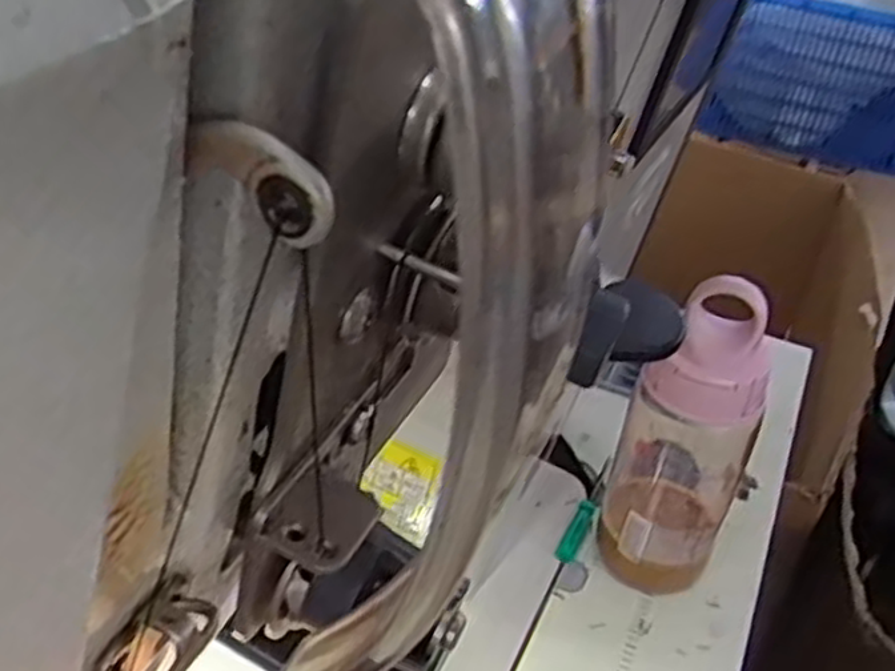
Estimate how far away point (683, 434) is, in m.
0.488
